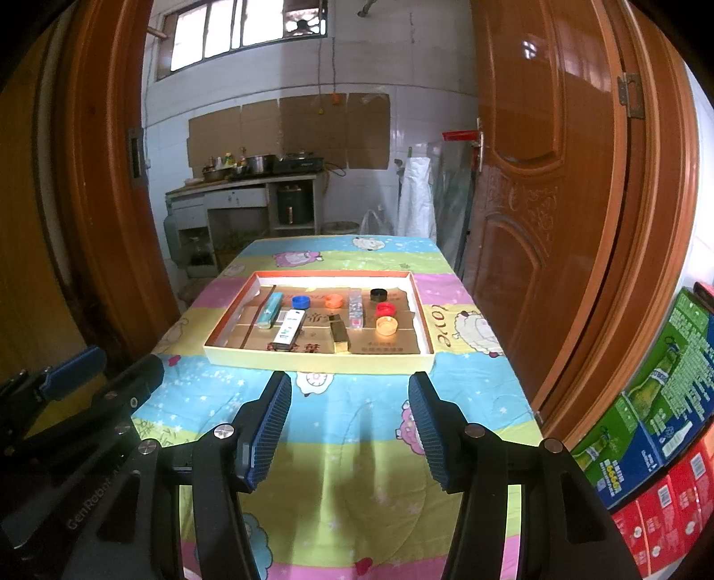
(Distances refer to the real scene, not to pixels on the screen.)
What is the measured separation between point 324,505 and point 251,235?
6.826ft

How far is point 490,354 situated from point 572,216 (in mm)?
400

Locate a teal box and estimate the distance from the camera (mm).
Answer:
(270,311), 416 mm

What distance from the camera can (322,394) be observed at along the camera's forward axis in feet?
0.995

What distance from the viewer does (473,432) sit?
0.246 feet

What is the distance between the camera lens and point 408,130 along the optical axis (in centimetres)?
184.5

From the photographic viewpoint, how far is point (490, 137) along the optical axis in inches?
32.48

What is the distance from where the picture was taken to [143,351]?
345 millimetres

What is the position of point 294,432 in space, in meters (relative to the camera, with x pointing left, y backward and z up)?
(0.059, -0.259, -0.130)

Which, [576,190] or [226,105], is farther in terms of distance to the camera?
[226,105]

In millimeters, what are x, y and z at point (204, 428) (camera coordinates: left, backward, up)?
(163, -252, -135)

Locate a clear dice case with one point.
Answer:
(356, 308)

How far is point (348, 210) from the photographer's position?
7.159 feet

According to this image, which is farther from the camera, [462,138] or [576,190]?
[462,138]

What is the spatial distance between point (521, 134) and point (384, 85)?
1629mm

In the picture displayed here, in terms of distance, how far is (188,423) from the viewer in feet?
0.833

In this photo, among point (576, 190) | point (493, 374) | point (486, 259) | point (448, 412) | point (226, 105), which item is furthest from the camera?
point (226, 105)

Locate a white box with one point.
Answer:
(289, 329)

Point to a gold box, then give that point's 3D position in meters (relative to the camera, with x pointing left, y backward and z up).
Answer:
[340, 333], at (0.015, -0.368, -0.038)

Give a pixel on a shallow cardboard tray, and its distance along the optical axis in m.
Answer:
[313,359], 0.318 m

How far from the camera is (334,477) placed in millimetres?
216

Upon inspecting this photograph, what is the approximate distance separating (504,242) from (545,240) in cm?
26.1
